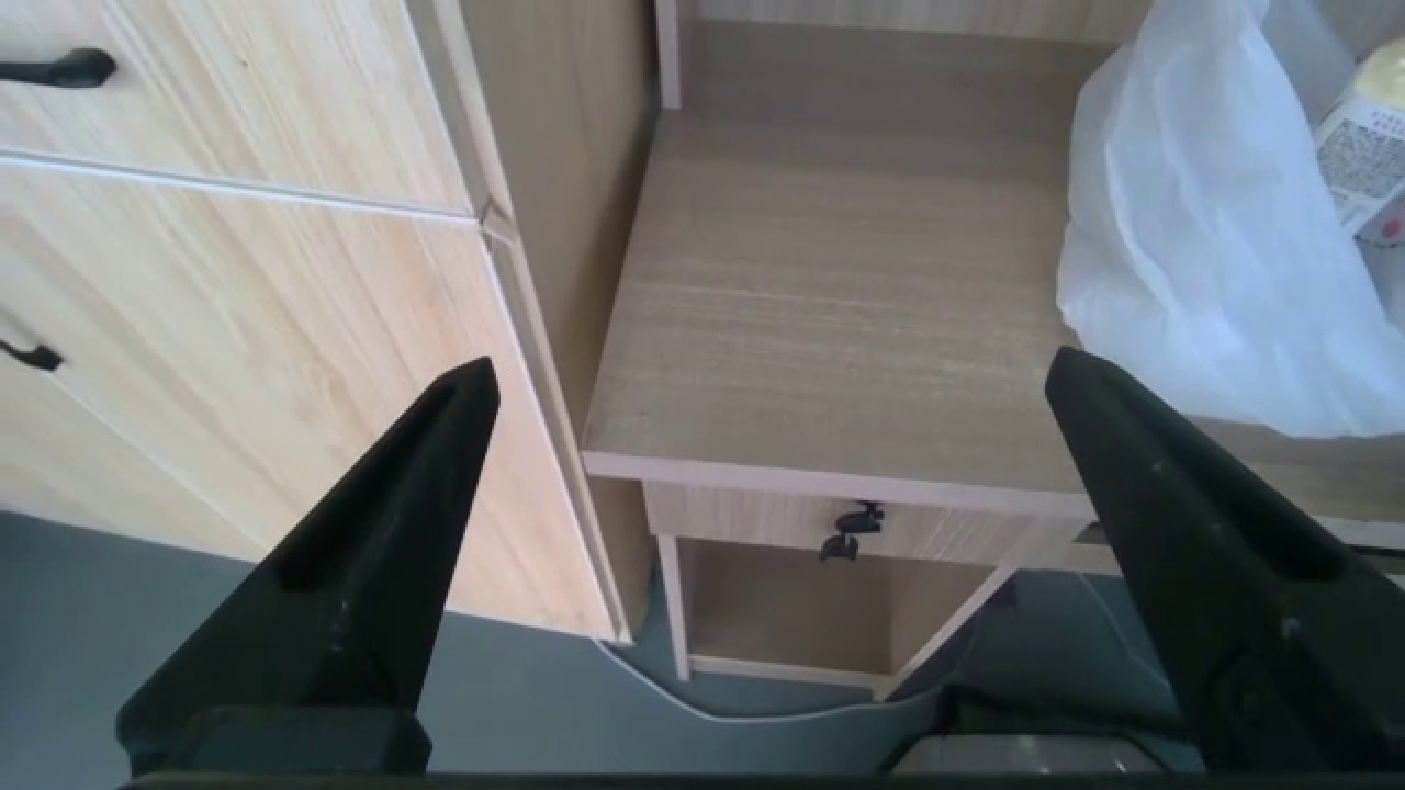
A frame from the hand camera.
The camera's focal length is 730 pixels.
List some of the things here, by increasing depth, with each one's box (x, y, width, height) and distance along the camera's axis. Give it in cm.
1. white plastic bag: [1058, 0, 347, 437], 39.5 cm
2. light wooden cabinet: [0, 0, 652, 641], 40.6 cm
3. light wooden cabinet: [584, 0, 821, 698], 46.2 cm

